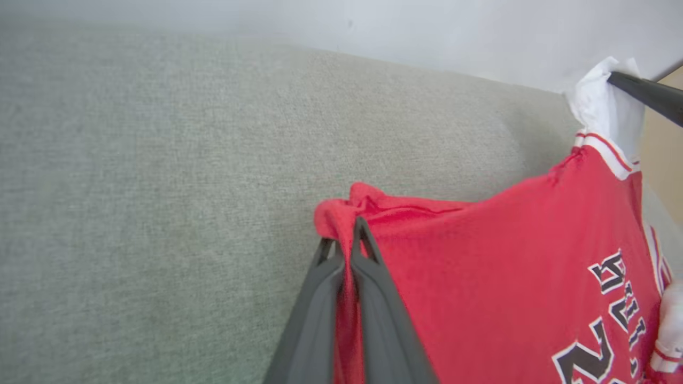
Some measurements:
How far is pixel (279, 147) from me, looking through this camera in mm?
roughly 164 millimeters
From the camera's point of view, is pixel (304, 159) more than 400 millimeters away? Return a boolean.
false
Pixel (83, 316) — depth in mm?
roughly 98 millimeters
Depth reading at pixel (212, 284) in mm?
roughly 118 millimeters
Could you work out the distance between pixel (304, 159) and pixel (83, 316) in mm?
roughly 123 millimeters
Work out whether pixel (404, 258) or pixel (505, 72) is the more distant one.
pixel (505, 72)
